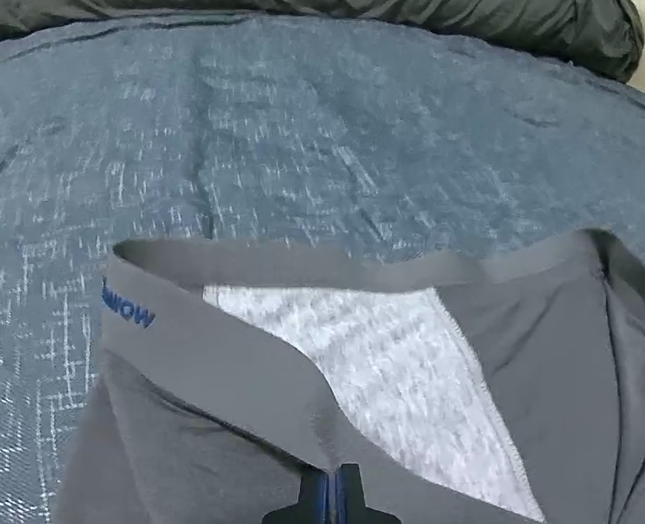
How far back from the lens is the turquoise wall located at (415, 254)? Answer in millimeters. This image doesn't seem to have a turquoise wall in it.
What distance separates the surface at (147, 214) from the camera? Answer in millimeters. The depth of the surface at (147, 214) is 198 millimetres.
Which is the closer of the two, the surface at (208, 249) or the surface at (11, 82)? Between the surface at (11, 82) and the surface at (208, 249), the nearer to the camera turns out to be the surface at (208, 249).
